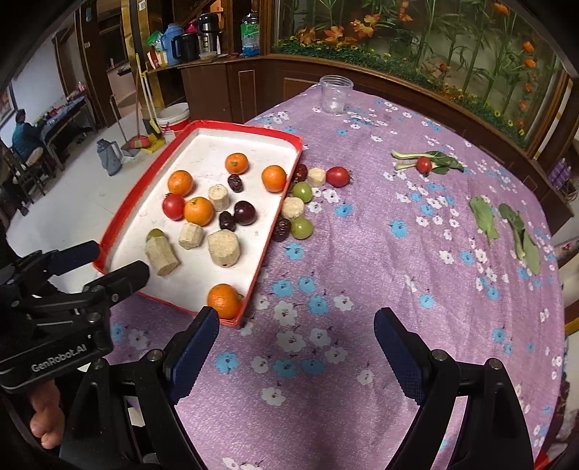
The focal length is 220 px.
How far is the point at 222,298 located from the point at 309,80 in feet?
4.508

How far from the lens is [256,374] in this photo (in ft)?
0.597

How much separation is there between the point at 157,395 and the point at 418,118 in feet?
2.449

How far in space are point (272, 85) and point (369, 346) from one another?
151.7 centimetres

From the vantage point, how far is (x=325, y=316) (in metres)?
0.215

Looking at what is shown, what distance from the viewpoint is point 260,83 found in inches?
45.23

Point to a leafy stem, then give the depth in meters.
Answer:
(445, 160), 0.373 meters

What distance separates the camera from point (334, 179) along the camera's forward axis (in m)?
0.299

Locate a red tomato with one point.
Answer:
(337, 176)

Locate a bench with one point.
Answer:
[362, 253]

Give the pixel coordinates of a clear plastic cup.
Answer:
[336,94]

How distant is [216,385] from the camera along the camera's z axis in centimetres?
17.0

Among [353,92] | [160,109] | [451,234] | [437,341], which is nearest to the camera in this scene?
[437,341]

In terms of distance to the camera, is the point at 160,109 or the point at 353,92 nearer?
the point at 353,92

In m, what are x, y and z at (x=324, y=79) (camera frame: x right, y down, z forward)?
(0.068, -0.393, 0.406)

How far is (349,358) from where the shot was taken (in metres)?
0.194

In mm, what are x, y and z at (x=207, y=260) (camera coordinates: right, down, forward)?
(-97, 13, 234)

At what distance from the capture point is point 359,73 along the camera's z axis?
0.913 metres

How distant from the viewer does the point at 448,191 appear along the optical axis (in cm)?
33.6
